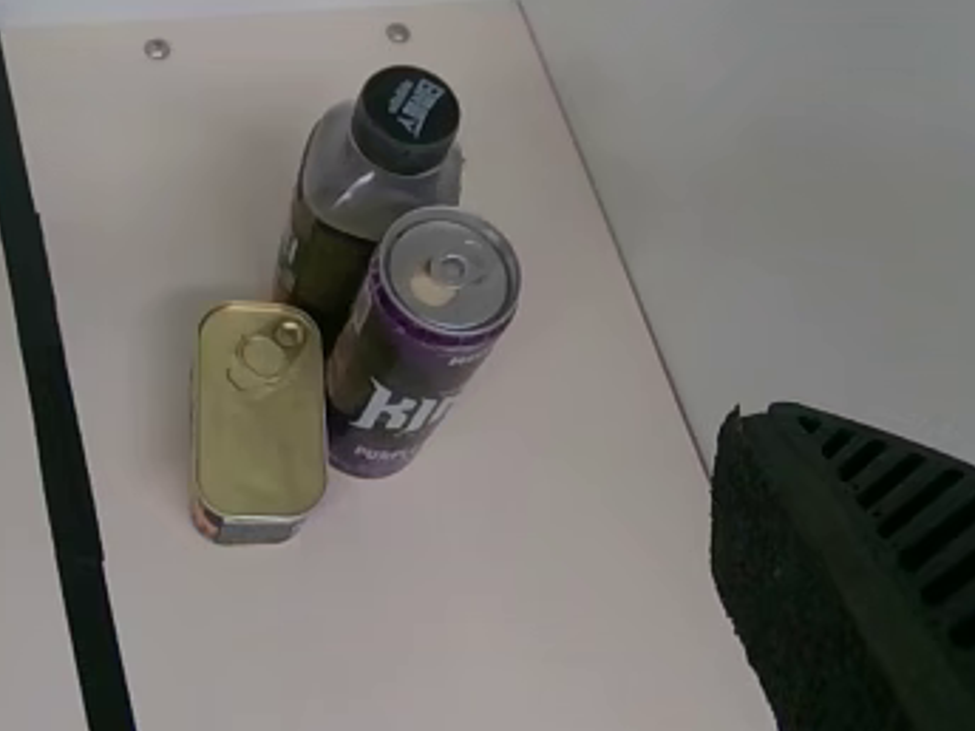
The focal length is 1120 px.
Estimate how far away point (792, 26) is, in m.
0.477
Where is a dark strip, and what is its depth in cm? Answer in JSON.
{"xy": [21, 228], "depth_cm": 54.1}
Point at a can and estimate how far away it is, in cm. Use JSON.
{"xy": [443, 290], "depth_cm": 40.8}
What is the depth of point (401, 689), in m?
0.491
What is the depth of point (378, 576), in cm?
51.1
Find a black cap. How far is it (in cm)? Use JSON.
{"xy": [403, 120], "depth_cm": 41.7}
